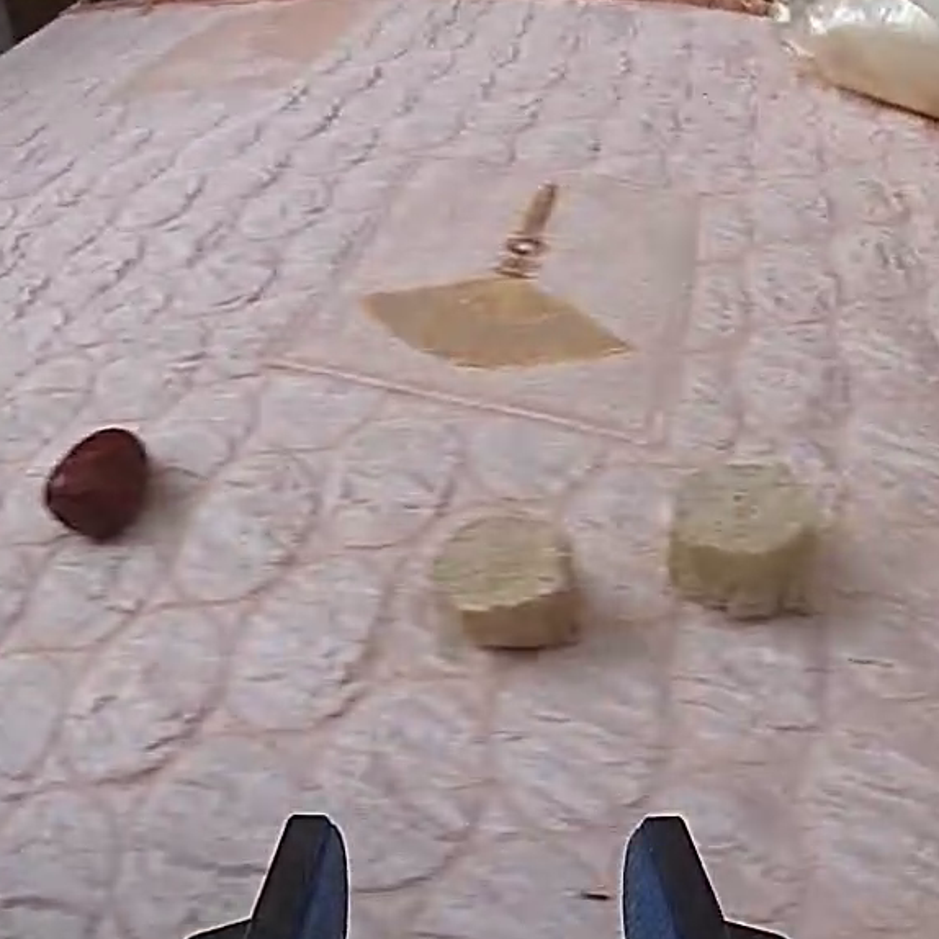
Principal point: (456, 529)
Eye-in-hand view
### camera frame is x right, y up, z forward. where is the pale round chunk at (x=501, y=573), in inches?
(0.3, 0.1, 7.3)

